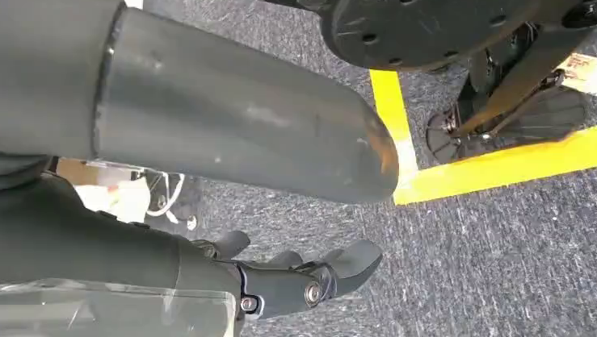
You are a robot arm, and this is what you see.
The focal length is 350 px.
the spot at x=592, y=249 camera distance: 53.4 cm
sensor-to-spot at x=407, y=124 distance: 73.1 cm
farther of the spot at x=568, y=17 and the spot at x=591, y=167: the spot at x=591, y=167
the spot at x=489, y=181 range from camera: 62.6 cm
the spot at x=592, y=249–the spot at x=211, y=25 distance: 119.0 cm
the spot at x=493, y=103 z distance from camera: 44.7 cm
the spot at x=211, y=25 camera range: 121.5 cm
